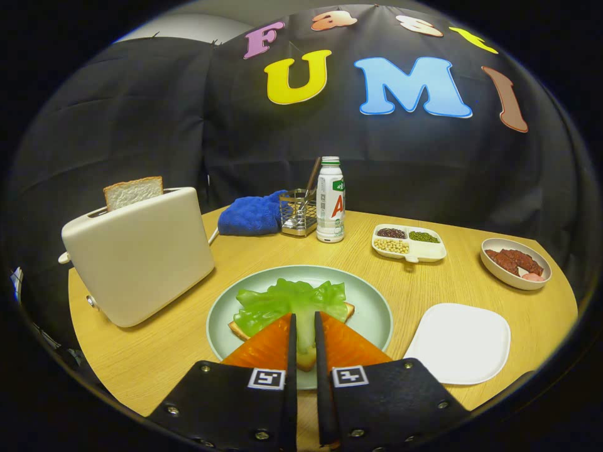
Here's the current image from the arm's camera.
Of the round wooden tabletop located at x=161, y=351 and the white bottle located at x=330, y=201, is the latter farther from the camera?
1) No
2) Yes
2) Yes
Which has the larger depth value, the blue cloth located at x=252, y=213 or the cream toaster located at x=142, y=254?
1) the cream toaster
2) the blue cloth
2) the blue cloth
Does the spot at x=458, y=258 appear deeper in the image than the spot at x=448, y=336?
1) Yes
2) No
1) Yes
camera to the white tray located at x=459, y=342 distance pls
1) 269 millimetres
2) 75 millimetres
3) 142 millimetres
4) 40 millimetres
3) 142 millimetres
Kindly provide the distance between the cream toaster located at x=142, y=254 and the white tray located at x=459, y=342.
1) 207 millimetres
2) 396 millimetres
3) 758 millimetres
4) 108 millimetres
2) 396 millimetres
